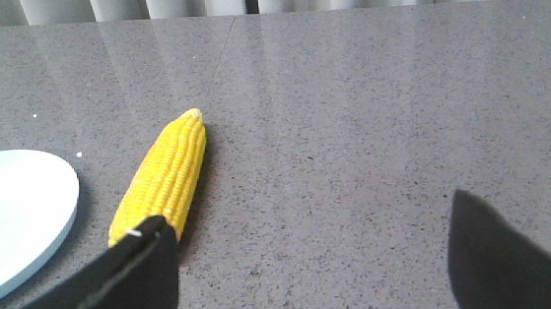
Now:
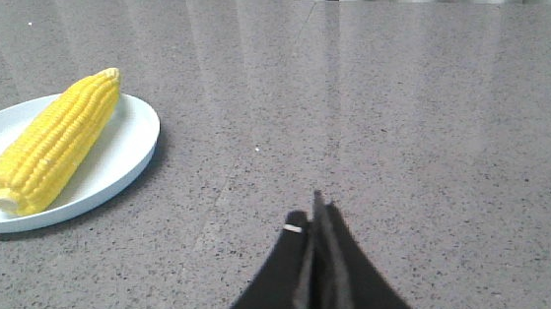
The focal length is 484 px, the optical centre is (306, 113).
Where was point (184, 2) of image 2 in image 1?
[96, 29]
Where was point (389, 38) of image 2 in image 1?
[310, 53]
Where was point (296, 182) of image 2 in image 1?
[227, 228]
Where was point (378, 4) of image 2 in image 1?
[297, 15]
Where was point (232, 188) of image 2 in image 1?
hidden
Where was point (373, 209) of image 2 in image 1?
[305, 247]
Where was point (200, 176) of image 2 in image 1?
hidden
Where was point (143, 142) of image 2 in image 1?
[63, 203]
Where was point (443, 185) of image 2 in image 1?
[369, 211]
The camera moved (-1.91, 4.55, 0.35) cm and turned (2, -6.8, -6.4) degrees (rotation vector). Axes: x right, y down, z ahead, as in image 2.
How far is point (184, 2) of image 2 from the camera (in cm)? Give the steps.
In image 1: (96, 29)
Lens distortion: small
Without the rotation = (96, 29) rotated by (-2, 6.8, 6.4) degrees = (171, 31)
Shift in y = 31 − 2 = 29 px
Pixels from centre = 31 − 113 = -82 px
Depth = (focal length × move down − pixels from centre × move ahead) / shift = (484 × 4.55 − (-82) × 0.35) / 29 = (2202.2 − (-28.7)) / 29 = 2230.9 / 29 = 76.9 cm
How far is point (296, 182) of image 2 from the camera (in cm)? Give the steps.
In image 1: (227, 228)
Lens distortion: small
Without the rotation = (227, 228) rotated by (-2, 6.8, 6.4) degrees = (271, 238)
Shift in y = 238 − 182 = 56 px
Pixels from centre = 238 − 113 = 125 px
Depth = (focal length × move down − pixels from centre × move ahead) / shift = (484 × 4.55 − 125 × 0.35) / 56 = (2202.2 − 43.75) / 56 = 2158.45 / 56 = 38.5 cm
